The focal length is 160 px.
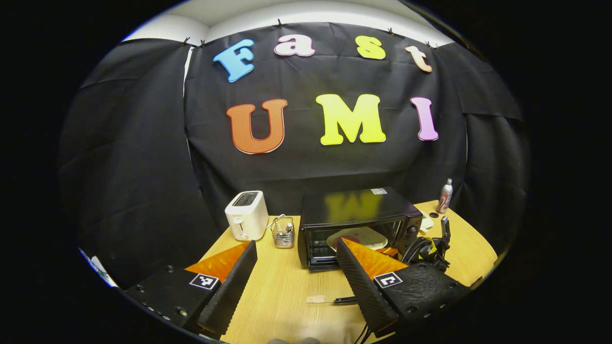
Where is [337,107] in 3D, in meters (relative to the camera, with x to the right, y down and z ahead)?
(0.153, -0.349, 0.691)

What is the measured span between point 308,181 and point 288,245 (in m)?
0.346

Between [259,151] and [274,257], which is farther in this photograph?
[259,151]

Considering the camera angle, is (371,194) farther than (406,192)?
No

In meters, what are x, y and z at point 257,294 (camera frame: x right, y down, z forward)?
(-0.121, 0.360, 0.280)

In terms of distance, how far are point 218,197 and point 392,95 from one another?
112.1 cm

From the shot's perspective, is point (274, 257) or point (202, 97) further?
point (202, 97)

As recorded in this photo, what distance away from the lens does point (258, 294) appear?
0.924 ft

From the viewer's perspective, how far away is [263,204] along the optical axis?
0.611 m

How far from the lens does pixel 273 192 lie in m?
0.739

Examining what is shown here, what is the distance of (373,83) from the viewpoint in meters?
0.672

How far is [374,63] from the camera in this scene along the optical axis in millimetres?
639

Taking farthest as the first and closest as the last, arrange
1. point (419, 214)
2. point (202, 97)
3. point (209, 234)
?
point (209, 234) > point (202, 97) > point (419, 214)

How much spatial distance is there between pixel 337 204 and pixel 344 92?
61.0 centimetres

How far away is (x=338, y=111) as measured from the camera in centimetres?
69.4

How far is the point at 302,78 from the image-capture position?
663mm

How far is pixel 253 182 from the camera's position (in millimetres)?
730

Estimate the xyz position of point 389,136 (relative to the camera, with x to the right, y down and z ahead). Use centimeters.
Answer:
(41.6, -20.4, 70.2)

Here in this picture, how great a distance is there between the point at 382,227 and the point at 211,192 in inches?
32.10

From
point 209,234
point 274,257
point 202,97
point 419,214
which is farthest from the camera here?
point 209,234

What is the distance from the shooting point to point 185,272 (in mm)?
57

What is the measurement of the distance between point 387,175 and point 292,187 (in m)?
0.474

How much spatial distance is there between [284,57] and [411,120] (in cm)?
76.6
